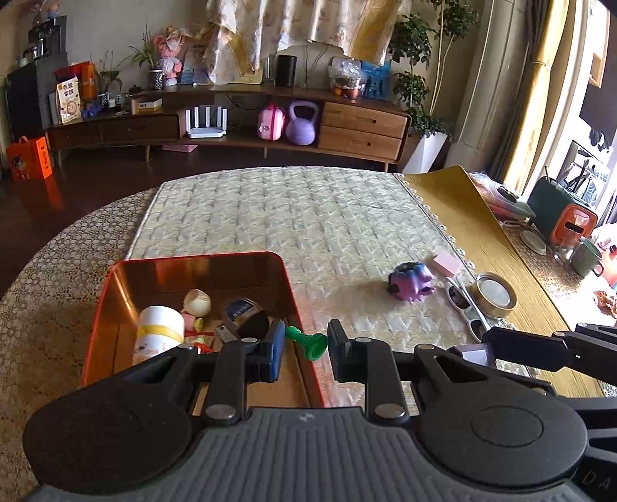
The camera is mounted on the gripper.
Who's farther from the camera here, the point at column 275, row 95 or the point at column 229, row 336?
The point at column 275, row 95.
Depth check: which is nearer the camera, the point at column 132, row 72 or the point at column 176, row 281?
The point at column 176, row 281.
Distance, the point at column 132, row 72 to the point at column 275, row 95 (metres)?
1.10 meters.
What's the z-distance of the point at column 276, row 86 from the camera (metres)?
1.55 meters.
I need to know: is the point at column 63, row 198 nearer the camera than the point at column 542, row 362 is? Yes or no?
No.
Determine the distance from the point at column 63, row 198 to the point at column 176, row 281. In metres, please.
1.66 meters.
